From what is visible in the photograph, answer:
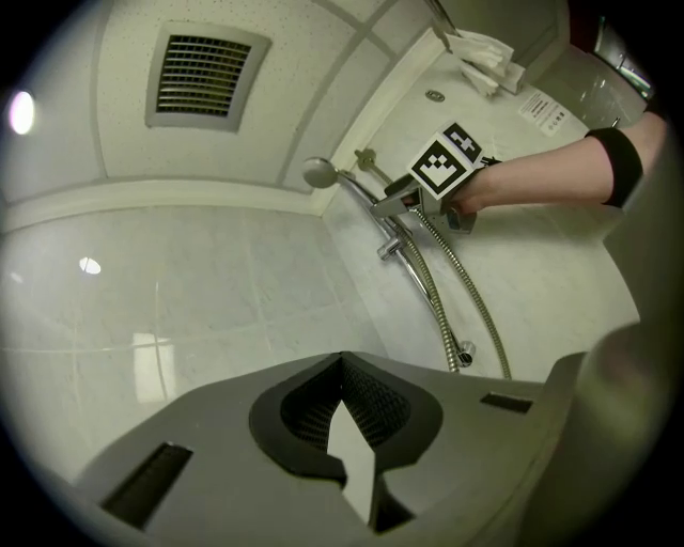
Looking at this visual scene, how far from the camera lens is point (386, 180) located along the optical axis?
396mm

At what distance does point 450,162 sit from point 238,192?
1.918ft

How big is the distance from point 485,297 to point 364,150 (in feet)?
1.816

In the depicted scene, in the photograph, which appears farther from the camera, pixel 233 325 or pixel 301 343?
pixel 301 343

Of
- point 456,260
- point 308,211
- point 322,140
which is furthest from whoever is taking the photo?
point 308,211

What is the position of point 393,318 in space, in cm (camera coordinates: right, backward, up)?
(16.6, -46.3, -14.5)

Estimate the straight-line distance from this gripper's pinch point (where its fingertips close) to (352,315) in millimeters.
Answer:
402

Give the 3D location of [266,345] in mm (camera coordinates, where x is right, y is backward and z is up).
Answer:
(-161, -328, -168)

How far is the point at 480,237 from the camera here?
27.5 cm

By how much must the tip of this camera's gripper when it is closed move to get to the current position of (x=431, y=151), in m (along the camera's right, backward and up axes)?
(0.102, -0.041, 0.196)

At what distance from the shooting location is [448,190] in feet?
0.552

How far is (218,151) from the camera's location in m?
0.338

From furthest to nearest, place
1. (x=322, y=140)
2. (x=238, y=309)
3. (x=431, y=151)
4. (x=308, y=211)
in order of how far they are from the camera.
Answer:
(x=308, y=211)
(x=322, y=140)
(x=238, y=309)
(x=431, y=151)

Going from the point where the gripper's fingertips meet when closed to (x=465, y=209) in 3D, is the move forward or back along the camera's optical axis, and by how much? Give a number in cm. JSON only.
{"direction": "forward", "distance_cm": 9.5}

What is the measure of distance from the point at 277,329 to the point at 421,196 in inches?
15.52

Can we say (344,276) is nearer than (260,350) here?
No

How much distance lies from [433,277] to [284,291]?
0.384 m

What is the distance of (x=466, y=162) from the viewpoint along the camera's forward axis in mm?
135

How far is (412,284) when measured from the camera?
412mm

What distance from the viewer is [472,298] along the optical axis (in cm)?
29.4

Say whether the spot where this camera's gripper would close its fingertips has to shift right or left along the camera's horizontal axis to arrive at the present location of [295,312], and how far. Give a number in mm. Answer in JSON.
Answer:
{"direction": "left", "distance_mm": 121}

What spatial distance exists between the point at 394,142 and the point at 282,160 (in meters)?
0.360

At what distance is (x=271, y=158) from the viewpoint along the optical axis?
44.2cm

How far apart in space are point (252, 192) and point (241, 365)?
0.530 meters

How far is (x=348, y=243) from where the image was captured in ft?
1.916

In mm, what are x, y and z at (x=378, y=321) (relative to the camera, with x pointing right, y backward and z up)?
(131, -509, -165)

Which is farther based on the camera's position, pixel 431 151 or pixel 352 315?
pixel 352 315
